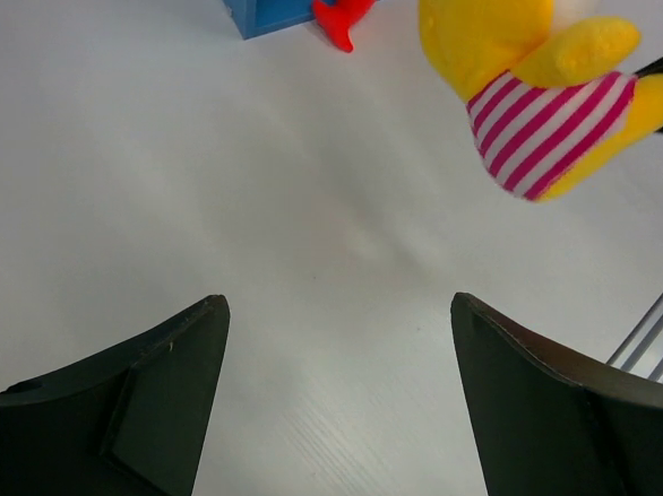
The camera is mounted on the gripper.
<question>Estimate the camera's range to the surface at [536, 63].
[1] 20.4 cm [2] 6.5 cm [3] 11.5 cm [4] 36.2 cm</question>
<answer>1</answer>
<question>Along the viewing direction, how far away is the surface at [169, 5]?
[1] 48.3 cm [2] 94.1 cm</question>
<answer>1</answer>
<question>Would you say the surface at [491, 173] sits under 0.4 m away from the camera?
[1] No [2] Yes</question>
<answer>2</answer>
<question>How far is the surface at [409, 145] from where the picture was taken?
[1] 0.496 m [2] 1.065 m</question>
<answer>1</answer>
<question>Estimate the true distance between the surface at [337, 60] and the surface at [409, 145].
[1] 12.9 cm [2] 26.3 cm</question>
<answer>1</answer>
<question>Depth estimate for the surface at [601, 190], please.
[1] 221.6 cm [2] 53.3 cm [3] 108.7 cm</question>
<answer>2</answer>
